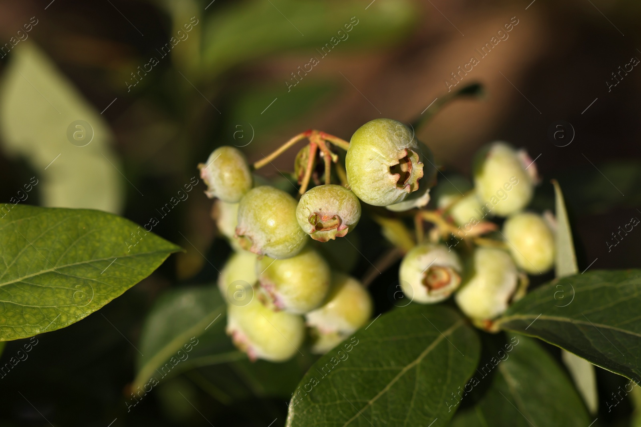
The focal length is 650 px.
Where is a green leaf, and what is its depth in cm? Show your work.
Location: (563, 270)
Edge pixels: (554, 180), (590, 412)
Span in the image = √((590 − 554)² + (412 − 180)²) = 235 px
Real span ≈ 3.7 cm
Distance from the camera = focal length × real span / span in the image = 650 × 3.7 / 235 = 10.2 cm
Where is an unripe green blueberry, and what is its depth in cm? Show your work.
Location: (383, 163)
Edge pixels: (382, 205), (385, 118)
Span in the image = √((385 − 382)² + (205 − 118)²) = 87 px
Real span ≈ 1.1 cm
Distance from the camera = focal length × real span / span in the image = 650 × 1.1 / 87 = 8.2 cm
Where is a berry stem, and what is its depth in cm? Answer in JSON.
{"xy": [281, 150], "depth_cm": 8.6}
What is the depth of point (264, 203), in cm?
8.4
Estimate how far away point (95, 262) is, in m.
0.084
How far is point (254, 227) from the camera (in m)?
0.084
